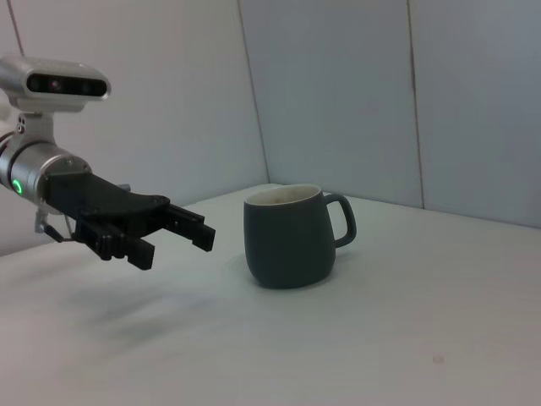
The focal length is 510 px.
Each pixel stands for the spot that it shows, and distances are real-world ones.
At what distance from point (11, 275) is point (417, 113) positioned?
0.572 metres

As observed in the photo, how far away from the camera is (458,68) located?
60.1 cm

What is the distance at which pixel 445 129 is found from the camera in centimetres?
63.7

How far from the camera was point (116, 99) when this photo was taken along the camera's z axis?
87.9cm

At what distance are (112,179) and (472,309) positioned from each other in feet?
2.151

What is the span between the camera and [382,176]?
0.751 metres

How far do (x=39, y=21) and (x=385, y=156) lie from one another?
1.884 ft

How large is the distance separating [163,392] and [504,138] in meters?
0.442

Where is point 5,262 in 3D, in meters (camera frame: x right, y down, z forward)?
(-0.388, 0.084, 0.741)

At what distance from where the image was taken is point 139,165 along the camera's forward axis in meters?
0.908

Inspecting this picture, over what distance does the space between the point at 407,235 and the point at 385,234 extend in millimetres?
27

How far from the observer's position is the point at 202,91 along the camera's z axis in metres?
0.958

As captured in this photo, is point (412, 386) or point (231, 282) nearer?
point (412, 386)

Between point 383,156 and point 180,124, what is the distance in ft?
1.293

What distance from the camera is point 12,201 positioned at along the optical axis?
0.796m

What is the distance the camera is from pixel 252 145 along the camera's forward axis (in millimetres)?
1018

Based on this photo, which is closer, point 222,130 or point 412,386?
point 412,386

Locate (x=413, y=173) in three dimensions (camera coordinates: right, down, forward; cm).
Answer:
(18.7, -4.1, 69.8)

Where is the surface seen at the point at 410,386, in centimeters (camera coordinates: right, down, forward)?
(8.6, 11.8, 33.3)

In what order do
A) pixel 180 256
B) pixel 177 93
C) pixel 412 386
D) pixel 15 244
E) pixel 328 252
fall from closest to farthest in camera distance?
pixel 412 386, pixel 328 252, pixel 180 256, pixel 15 244, pixel 177 93

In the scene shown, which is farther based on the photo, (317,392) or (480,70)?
(480,70)

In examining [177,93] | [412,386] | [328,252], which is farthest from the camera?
[177,93]

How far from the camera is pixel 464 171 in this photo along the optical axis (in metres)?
0.627
